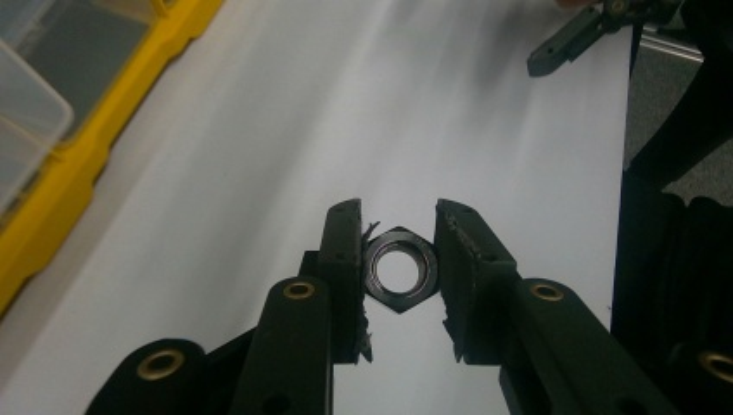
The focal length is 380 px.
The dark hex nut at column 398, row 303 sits 0.086 m from the camera.
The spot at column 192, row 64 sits 0.281 m from the camera.
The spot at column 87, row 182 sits 0.230 m from the camera.
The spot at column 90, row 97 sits 0.230 m from the camera.
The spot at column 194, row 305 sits 0.218 m from the camera.
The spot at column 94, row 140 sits 0.228 m from the camera.
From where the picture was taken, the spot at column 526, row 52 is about 0.300 m away.
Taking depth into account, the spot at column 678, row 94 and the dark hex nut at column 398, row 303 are 1.433 m apart.
